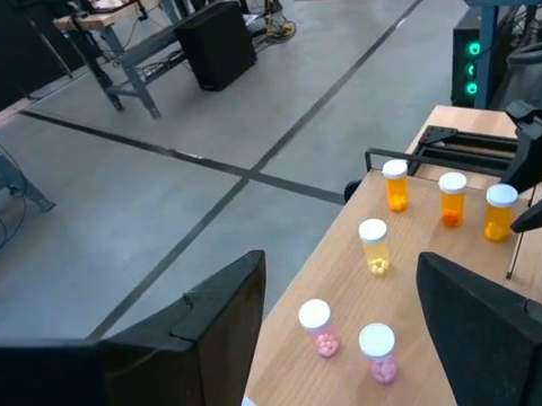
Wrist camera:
<question>Should the camera swing left or right to bring the pale yellow bottle at (374, 229) toward the centre of the view?</question>
<answer>right</answer>
<question>Which direction of camera yaw, left or right, would bring the pale yellow bottle at (374, 229) closer to the middle of the image?</question>
<answer>right</answer>
